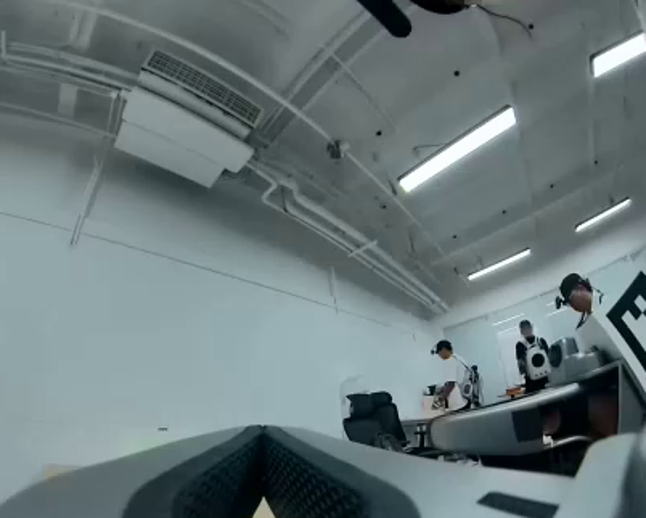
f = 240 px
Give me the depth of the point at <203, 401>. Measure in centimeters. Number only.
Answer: 126.7
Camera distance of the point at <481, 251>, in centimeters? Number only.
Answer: 517.0
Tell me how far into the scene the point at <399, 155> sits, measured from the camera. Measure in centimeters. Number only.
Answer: 322.2
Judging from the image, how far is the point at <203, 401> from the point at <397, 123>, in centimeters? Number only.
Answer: 340.4
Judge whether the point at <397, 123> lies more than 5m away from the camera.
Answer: no
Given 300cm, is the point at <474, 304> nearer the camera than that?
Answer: no
